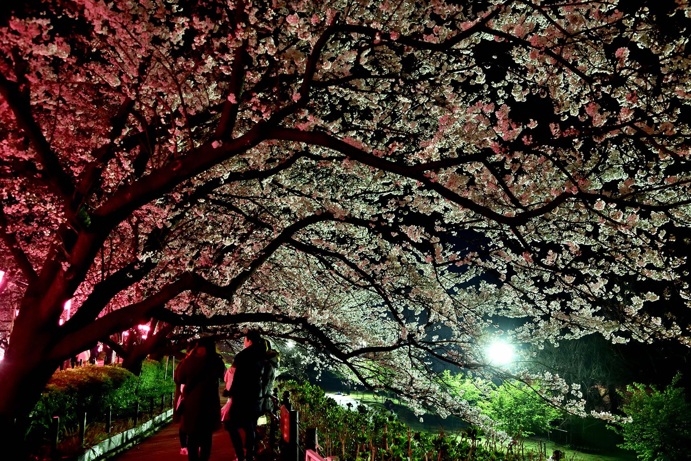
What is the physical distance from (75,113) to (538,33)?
8.31 meters

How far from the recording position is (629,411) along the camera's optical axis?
1878 cm

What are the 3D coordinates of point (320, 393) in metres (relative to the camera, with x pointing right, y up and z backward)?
(-0.82, -5.33, -12.25)

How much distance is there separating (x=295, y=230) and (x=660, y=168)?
602 cm

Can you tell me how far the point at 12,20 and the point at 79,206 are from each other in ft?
7.34

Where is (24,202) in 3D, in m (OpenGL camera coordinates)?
(-7.22, 0.63, -8.42)

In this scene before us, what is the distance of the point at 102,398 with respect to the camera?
393 inches

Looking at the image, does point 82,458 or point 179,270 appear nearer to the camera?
point 82,458

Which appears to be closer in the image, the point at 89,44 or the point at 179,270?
the point at 89,44

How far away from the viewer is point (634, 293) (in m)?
19.5

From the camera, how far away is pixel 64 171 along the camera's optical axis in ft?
17.0

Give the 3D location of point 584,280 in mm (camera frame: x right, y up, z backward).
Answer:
(4415, -927, -6934)

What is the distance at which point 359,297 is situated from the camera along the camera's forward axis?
13.0 metres

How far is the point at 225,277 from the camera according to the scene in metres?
11.7

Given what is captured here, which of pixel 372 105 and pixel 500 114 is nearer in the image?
pixel 500 114

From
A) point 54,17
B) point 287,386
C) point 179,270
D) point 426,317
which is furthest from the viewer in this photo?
point 287,386

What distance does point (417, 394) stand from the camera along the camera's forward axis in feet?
25.1

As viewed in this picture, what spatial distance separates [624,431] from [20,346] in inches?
994

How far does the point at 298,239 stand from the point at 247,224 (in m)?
1.53

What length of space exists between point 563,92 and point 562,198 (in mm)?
4097

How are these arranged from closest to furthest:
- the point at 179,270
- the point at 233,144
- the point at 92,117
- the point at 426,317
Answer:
the point at 233,144
the point at 92,117
the point at 426,317
the point at 179,270

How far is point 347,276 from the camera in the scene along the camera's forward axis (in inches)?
358

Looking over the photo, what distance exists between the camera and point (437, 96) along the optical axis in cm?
719
